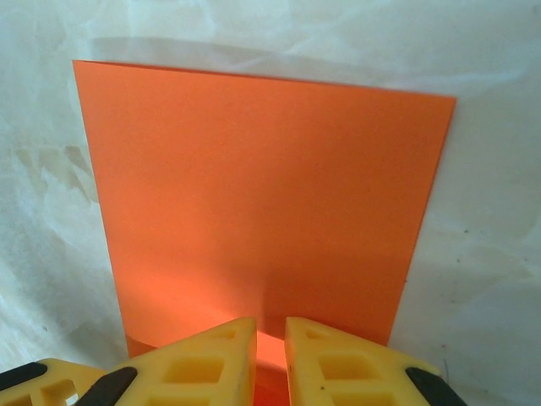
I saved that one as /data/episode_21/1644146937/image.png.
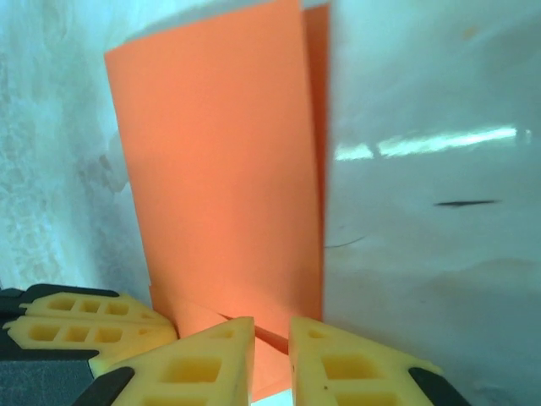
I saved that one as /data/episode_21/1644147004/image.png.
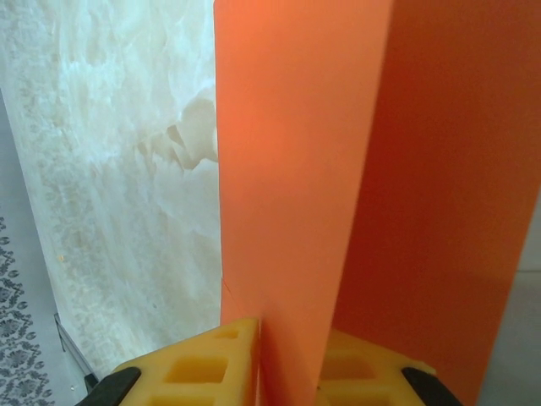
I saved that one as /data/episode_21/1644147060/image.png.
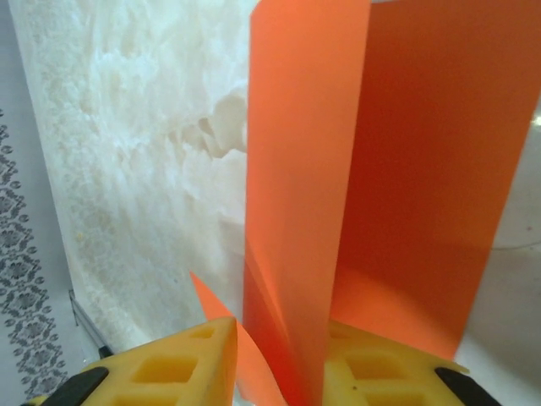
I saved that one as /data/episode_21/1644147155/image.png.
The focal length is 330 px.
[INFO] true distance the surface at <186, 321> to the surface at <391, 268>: 17.5cm
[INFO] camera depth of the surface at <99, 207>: 33.9cm
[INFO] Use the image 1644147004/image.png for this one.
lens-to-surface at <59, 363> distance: 11.6cm
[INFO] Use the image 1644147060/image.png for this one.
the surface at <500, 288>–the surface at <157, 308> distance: 19.0cm
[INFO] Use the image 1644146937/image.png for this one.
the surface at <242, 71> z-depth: 7.5cm
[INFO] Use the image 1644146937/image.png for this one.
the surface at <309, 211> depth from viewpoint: 7.7cm
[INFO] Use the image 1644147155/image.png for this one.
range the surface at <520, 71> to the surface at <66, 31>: 35.5cm
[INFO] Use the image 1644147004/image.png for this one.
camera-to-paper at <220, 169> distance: 10.8cm
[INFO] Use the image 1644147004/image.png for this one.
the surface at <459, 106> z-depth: 6.2cm
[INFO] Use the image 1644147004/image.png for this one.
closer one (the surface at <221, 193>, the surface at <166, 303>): The surface at <221, 193>
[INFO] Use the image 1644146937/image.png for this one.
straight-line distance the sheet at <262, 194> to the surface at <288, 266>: 2.0cm
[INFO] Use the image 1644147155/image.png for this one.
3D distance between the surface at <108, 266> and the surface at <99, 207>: 6.9cm
